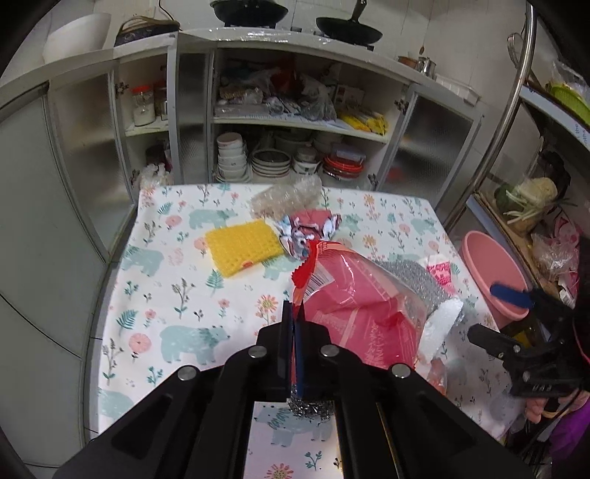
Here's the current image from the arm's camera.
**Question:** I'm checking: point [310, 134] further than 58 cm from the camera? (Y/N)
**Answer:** Y

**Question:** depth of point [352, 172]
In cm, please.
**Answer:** 104.3 cm

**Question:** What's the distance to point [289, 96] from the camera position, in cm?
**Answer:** 89.3 cm

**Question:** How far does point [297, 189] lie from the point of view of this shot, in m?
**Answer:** 0.295 m

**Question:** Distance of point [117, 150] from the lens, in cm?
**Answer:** 63.2 cm

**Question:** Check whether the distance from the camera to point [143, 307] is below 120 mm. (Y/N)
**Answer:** N

